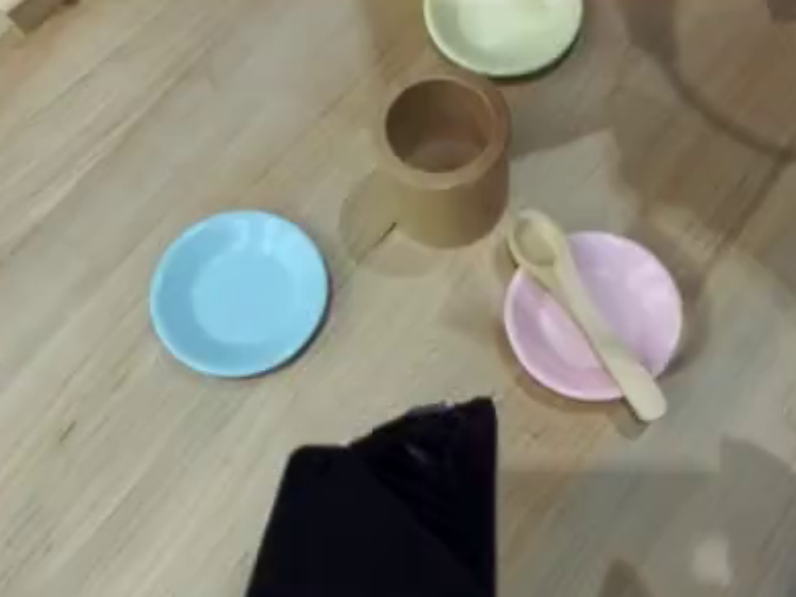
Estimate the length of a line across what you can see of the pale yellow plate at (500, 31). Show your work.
Actual size ≈ 7.3 cm
Opposite edges: (430, 33), (576, 33)
Apparent size = 576 - 430 = 146 px
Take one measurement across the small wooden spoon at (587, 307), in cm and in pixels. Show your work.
Actual size ≈ 10.9 cm
Opposite edges: (516, 216), (666, 408)
Apparent size = √((666 - 516)² + (408 - 216)²) = 244 px
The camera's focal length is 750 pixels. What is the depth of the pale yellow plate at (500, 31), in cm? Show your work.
Depth = focal length · actual size / apparent size = 750 · 7.3 / 146 = 37.5 cm
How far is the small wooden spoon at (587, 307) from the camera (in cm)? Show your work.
Depth = focal length · actual size / apparent size = 750 · 10.9 / 244 = 33.5 cm
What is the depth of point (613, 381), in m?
0.328
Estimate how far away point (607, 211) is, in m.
0.359
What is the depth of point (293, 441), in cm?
33.0
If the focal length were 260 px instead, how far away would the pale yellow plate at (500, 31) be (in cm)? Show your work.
Depth = focal length · actual size / apparent size = 260 · 7.3 / 146 = 13.0 cm
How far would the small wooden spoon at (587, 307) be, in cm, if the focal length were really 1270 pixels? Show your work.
Depth = focal length · actual size / apparent size = 1270 · 10.9 / 244 = 56.7 cm
